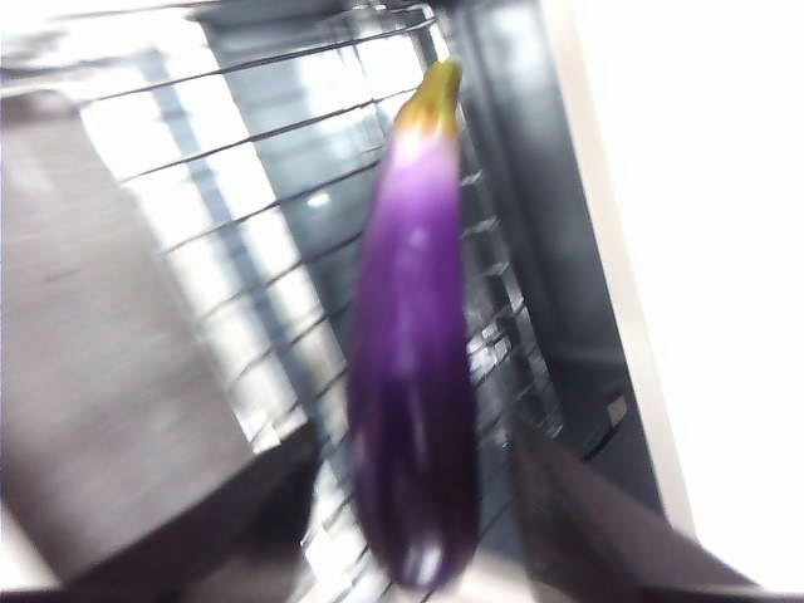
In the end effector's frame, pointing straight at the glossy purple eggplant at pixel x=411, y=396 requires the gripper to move down.
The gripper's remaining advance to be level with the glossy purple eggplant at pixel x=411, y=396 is 5.5 cm.
